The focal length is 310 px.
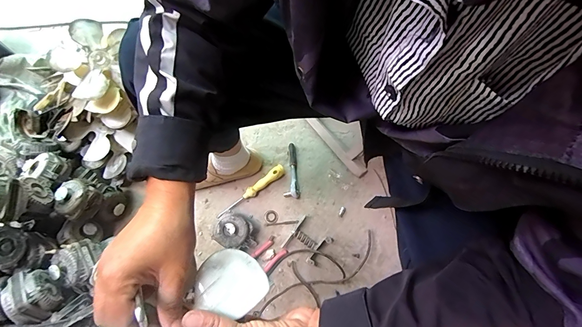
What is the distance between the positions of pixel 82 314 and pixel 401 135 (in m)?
0.645

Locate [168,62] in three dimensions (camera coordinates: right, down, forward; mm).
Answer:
(-121, -101, 309)

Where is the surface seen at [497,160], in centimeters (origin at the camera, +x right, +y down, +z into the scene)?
(11.4, -0.2, 17.2)

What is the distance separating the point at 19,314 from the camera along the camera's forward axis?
558 mm

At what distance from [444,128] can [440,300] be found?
145mm

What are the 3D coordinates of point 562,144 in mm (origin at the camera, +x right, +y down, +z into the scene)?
(126, -9, 144)

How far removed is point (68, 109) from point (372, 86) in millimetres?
765

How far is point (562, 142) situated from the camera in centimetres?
14.4

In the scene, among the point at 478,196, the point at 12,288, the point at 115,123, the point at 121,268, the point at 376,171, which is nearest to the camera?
the point at 478,196

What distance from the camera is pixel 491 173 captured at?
18.8 centimetres

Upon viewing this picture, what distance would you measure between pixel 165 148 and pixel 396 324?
256 millimetres

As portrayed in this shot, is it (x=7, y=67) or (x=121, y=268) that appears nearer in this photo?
(x=121, y=268)

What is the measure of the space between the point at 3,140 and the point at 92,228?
38.6cm

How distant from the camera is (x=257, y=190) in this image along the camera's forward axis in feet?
2.596

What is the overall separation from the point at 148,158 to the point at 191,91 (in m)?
0.078

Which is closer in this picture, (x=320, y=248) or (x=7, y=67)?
(x=320, y=248)

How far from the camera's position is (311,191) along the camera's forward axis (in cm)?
80.2

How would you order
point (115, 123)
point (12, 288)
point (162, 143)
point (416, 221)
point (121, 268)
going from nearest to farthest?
1. point (121, 268)
2. point (162, 143)
3. point (416, 221)
4. point (12, 288)
5. point (115, 123)

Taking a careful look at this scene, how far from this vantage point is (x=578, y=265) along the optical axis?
0.191 m

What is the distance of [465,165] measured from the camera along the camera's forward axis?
0.657 ft

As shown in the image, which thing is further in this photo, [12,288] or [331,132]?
[331,132]

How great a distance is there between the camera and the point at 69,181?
68.6cm

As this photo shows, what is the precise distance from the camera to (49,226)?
27.86 inches
